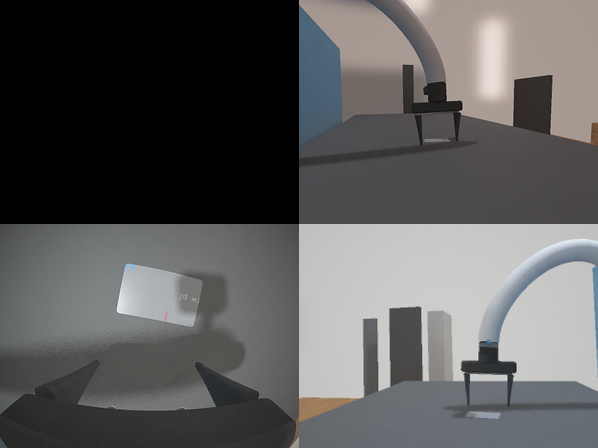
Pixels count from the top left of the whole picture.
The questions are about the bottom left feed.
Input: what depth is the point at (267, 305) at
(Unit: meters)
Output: Its depth is about 0.162 m.
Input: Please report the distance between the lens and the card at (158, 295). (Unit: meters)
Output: That's 0.154 m.
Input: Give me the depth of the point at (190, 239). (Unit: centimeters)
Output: Somewhere near 14.0 cm.
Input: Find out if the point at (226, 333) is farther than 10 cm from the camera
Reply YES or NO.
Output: YES
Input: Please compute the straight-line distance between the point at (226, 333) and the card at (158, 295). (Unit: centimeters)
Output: Roughly 9.4 cm in a straight line.
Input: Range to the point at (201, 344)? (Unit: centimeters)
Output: It's about 17.0 cm away.
